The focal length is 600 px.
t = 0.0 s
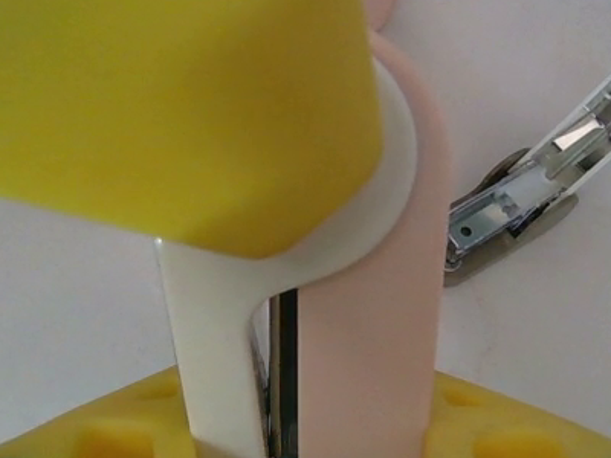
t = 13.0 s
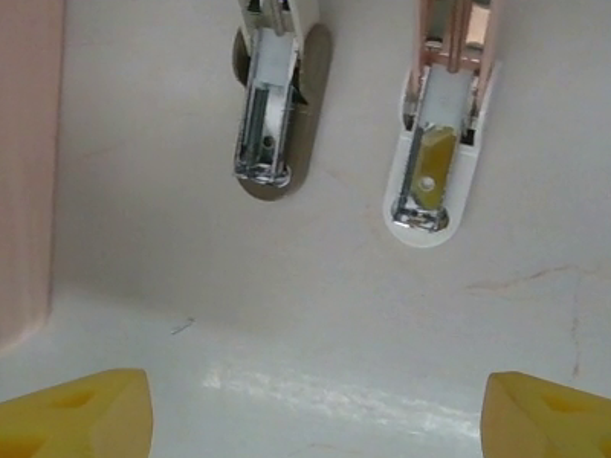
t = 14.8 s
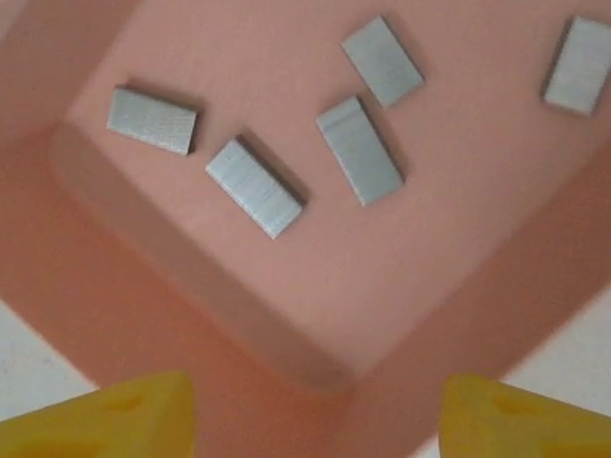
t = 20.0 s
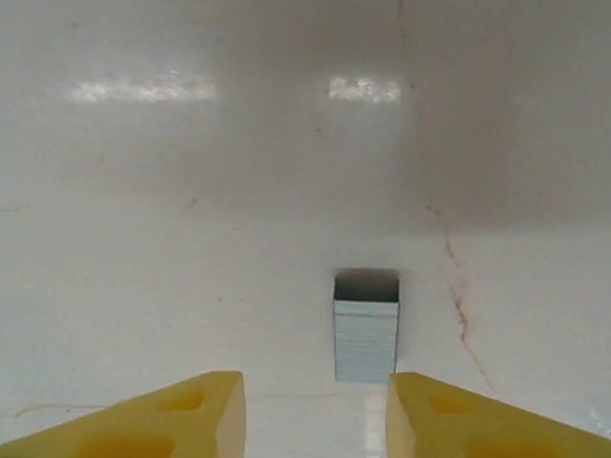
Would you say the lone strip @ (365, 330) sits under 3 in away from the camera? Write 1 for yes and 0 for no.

0

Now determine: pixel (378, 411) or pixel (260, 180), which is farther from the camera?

pixel (378, 411)

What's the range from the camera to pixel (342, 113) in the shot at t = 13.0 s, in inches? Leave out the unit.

8.5

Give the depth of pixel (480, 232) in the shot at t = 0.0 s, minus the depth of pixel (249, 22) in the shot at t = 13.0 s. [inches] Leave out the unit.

1.2

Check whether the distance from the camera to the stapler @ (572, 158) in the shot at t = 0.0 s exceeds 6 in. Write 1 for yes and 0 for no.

1

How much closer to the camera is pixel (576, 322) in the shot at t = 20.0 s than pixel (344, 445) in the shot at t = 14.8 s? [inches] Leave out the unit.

1.7

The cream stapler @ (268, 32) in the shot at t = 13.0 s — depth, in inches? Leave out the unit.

7.5

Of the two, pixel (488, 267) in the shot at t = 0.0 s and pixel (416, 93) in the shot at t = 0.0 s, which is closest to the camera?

pixel (416, 93) in the shot at t = 0.0 s

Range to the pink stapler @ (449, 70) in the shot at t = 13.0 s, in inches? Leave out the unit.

7.1

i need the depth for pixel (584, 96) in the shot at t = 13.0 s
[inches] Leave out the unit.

7.4

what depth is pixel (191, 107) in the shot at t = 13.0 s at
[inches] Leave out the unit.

9.3

